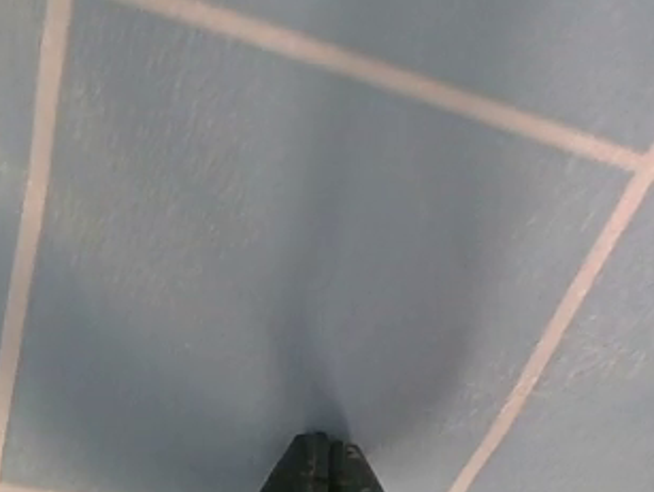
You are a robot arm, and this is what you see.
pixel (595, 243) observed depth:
125 mm
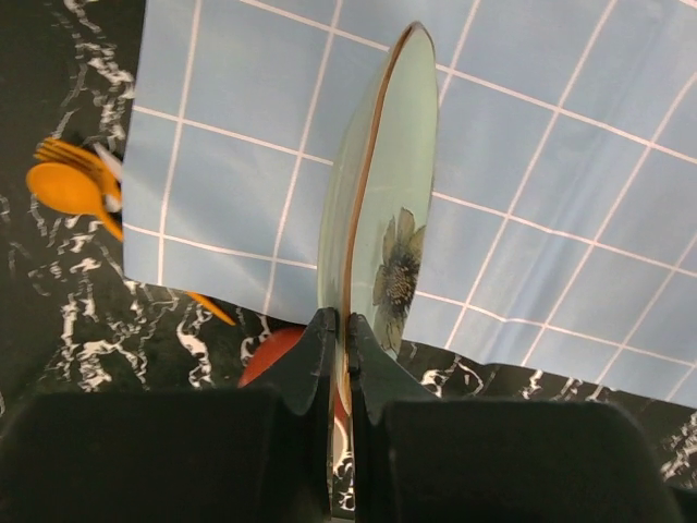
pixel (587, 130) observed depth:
305 mm
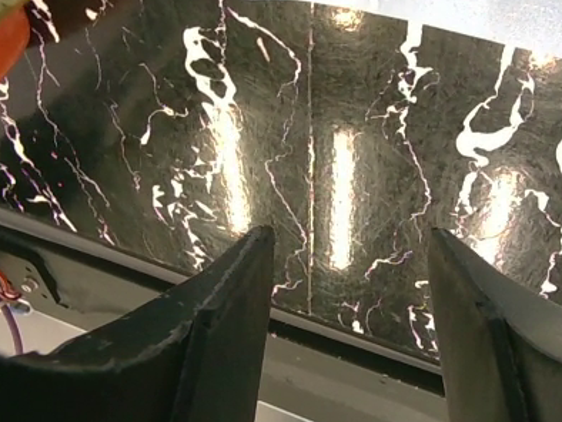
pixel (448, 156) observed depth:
234 mm
